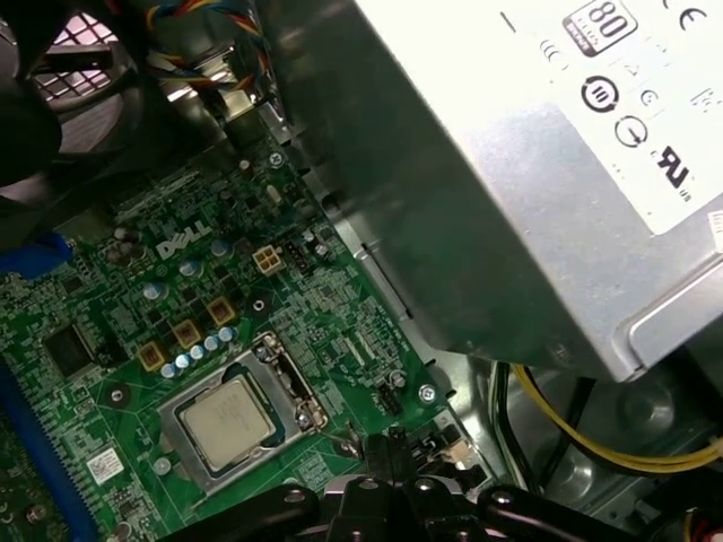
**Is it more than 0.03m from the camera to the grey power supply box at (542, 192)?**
Yes

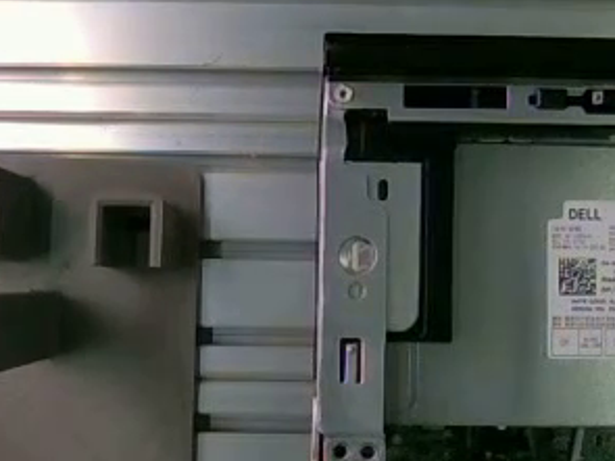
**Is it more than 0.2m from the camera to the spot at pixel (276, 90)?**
Yes

